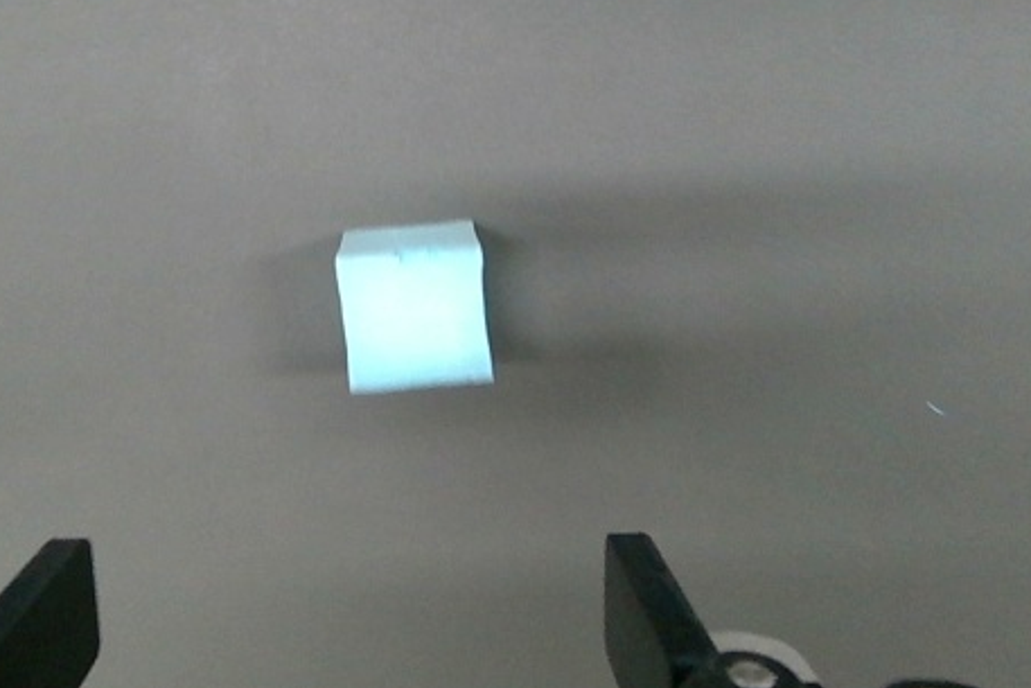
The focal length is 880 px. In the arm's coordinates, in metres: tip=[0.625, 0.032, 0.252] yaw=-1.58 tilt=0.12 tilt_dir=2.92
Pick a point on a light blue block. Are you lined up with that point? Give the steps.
Light blue block: pixel (409, 280)
Going straight down, the gripper lands at: (395, 314)
Error right in the picture ≈ 0.006 m
Error up in the picture ≈ 0.014 m
Picture right, in the arm's axes = (cos(yaw), sin(yaw)) = (cos(-1.58), sin(-1.58)) = (-0.009, -1.000)
Picture up, in the arm's axes = (-sin(yaw), cos(yaw)) = (1.000, -0.009)
Move = error right × picture right + error up × picture up = 0.006 × (-0.009, -1.000) + 0.014 × (1.000, -0.009) = (0.014, -0.006) m
New position = tip + move = (0.625, 0.032) + (0.014, -0.006) = (0.639, 0.026) m
Distance to move = √(0.014² + (-0.006)²) = 0.015 m
Lined up (within 0.02 m)? 0.015 < 0.02, so yes
